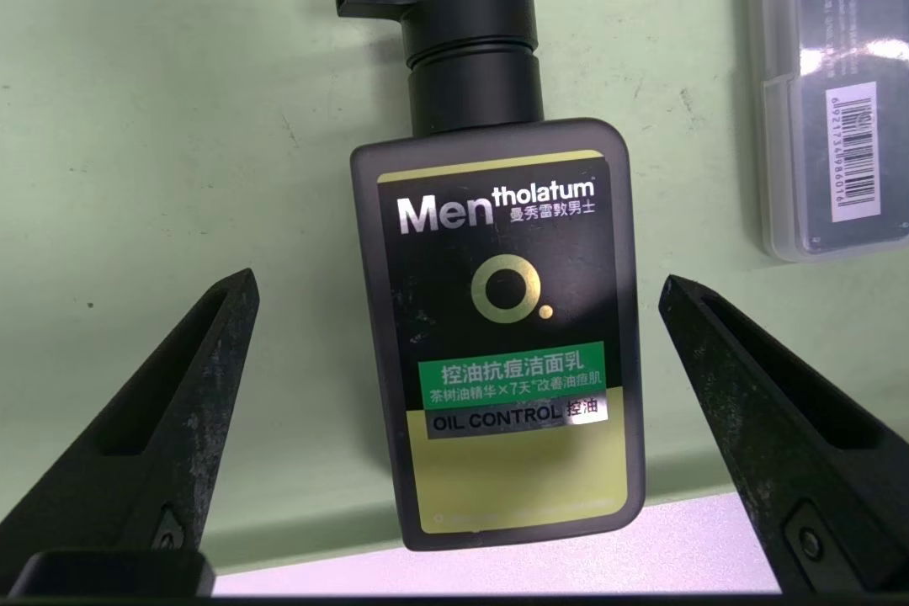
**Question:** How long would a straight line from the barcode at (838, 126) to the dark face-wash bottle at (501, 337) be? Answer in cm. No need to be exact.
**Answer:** I get 11 centimetres.

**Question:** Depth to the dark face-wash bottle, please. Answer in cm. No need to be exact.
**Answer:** Around 12 centimetres.

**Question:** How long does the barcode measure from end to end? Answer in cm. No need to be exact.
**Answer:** Estimated 3 centimetres.

